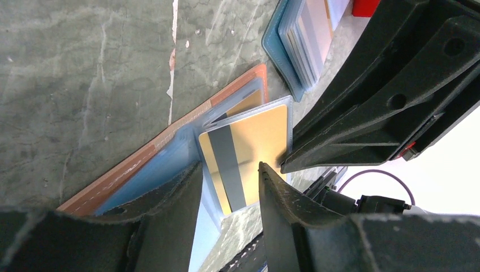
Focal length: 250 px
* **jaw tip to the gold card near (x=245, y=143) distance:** 18 millimetres
